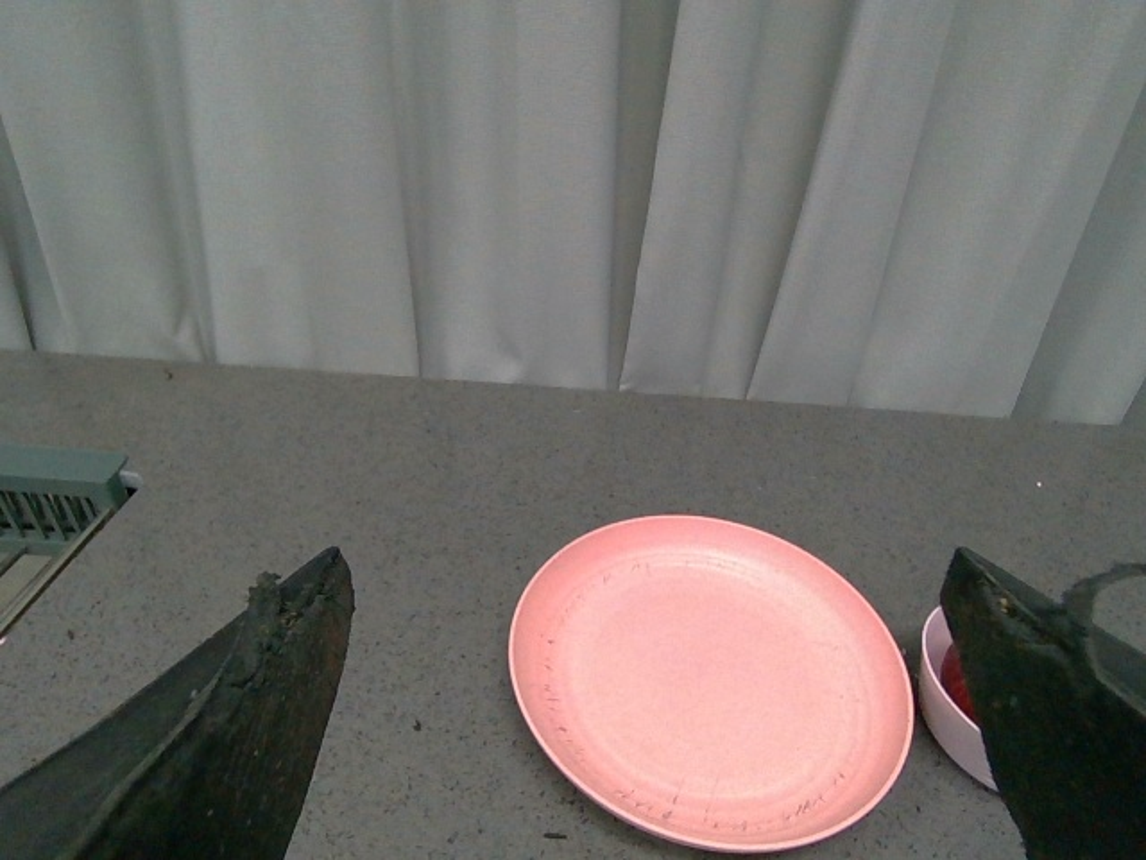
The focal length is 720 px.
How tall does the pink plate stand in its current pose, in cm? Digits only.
2.8
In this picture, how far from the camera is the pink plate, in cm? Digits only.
41.7
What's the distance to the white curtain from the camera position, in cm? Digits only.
60.8
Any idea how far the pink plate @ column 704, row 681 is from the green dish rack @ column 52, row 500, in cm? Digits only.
52.1
